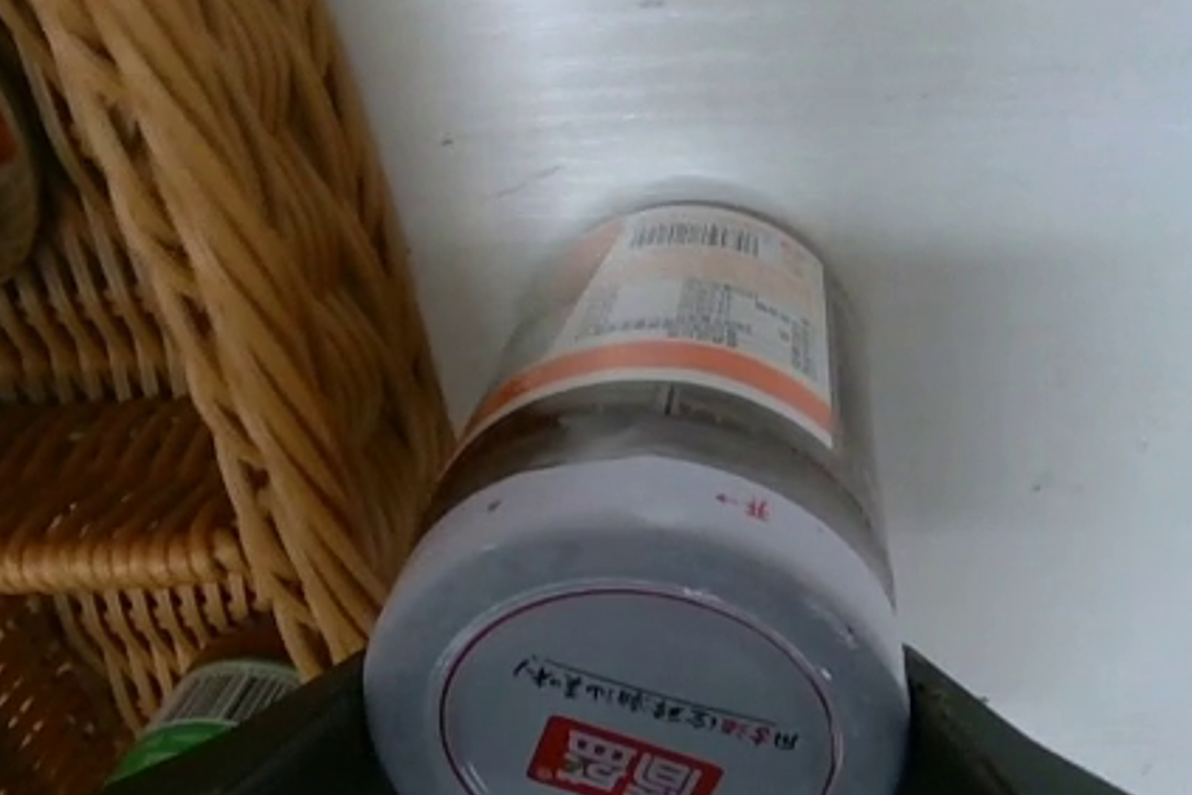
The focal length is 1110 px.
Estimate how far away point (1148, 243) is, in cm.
18.1
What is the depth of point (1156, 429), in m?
0.200
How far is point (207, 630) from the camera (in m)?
0.239
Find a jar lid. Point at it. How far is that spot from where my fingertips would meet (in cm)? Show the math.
Where the fingertips would meet: at (644, 667), depth ≈ 14.9 cm
Jar lid: at (638, 694), depth ≈ 11.7 cm
Ahead = object depth − fingertip depth = 11.7 − 14.9 = -3.2 cm
Right of the fingertips ≈ 0.1 cm
Down from the fingertips ≈ -0.1 cm
Distance = √(ahead² + right² + down²) = √((-3.2)² + 0.1² + (-0.1)²) = 3.2 cm
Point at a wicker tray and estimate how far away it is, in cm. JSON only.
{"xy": [224, 458], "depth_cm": 14.7}
